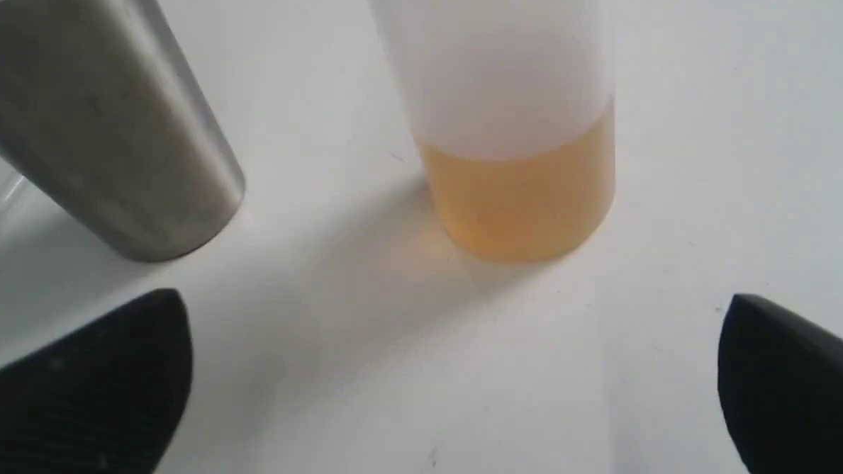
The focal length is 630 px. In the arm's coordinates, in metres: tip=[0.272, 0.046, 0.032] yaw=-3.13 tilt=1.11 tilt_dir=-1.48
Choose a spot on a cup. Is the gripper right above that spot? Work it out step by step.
Cup: pixel (106, 113)
Where the gripper would land: below the image
Offset right in the image ≈ -0.108 m
Offset up in the image ≈ 0.086 m
Image right, in the arm's axes = (cos(yaw), sin(yaw)) = (cos(-3.13), sin(-3.13)) = (-1.000, -0.012)
Image up, in the arm's axes = (-sin(yaw), cos(yaw)) = (0.012, -1.000)
Move = offset right · image right + offset up · image up = -0.108 · (-1.000, -0.012) + 0.086 · (0.012, -1.000) = (0.109, -0.085) m
New position = tip + move = (0.272, 0.046) + (0.109, -0.085) = (0.381, -0.039) m
Distance to move = √(0.109² + (-0.085)²) = 0.138 m
Lined up (within 0.02 m)? 0.138 ≥ 0.02, so no
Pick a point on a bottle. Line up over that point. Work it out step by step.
Bottle: pixel (515, 106)
Where the gripper would land: below the image
Offset right in the image ≈ 0.014 m
Offset up in the image ≈ 0.065 m
Image right, in the arm's axes = (cos(yaw), sin(yaw)) = (cos(-3.13), sin(-3.13)) = (-1.000, -0.012)
Image up, in the arm's axes = (-sin(yaw), cos(yaw)) = (0.012, -1.000)
Move = offset right · image right + offset up · image up = 0.014 · (-1.000, -0.012) + 0.065 · (0.012, -1.000) = (-0.013, -0.065) m
New position = tip + move = (0.272, 0.046) + (-0.013, -0.065) = (0.259, -0.019) m
Distance to move = √((-0.013)² + (-0.065)²) = 0.066 m
Lined up before the move (within 0.02 m)? 0.066 ≥ 0.02, so no
